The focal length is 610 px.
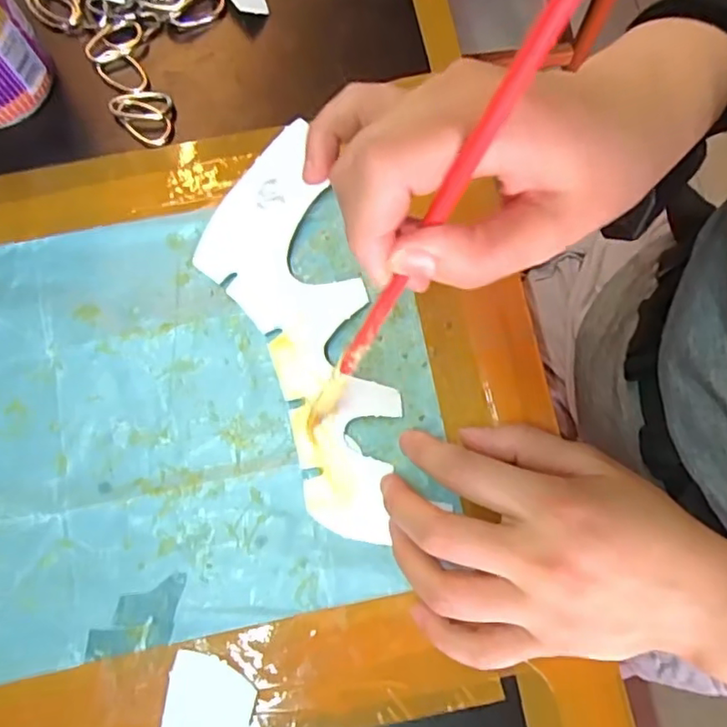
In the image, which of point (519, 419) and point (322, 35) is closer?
point (519, 419)

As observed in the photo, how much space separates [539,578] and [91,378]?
0.222m

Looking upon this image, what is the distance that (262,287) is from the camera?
30.4 cm

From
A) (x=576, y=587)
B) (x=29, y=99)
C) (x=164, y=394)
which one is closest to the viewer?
(x=576, y=587)

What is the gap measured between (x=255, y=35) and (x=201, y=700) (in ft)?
1.119

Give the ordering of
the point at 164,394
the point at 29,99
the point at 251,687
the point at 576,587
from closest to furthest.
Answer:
1. the point at 576,587
2. the point at 251,687
3. the point at 164,394
4. the point at 29,99

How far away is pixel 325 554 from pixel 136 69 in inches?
11.10

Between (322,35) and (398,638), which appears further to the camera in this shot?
(322,35)

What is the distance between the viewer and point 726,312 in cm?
29.8

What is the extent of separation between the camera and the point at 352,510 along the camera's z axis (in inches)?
10.99

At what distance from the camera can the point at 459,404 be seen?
292 mm

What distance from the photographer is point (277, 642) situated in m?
0.268

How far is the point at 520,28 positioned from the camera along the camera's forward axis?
1.229 m

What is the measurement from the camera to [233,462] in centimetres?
28.7

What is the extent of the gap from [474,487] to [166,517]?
14.2 centimetres

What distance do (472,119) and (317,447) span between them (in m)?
0.167

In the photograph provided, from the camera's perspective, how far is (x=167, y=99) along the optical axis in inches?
13.19

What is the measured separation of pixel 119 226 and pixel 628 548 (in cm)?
28.2

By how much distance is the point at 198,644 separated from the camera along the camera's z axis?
269 mm

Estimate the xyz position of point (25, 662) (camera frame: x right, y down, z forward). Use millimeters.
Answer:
(-149, 132, 269)

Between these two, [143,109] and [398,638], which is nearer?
[398,638]

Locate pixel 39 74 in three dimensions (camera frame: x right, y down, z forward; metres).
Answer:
(-0.173, -0.154, 0.325)

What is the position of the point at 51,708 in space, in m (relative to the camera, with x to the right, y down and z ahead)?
(-0.136, 0.150, 0.265)
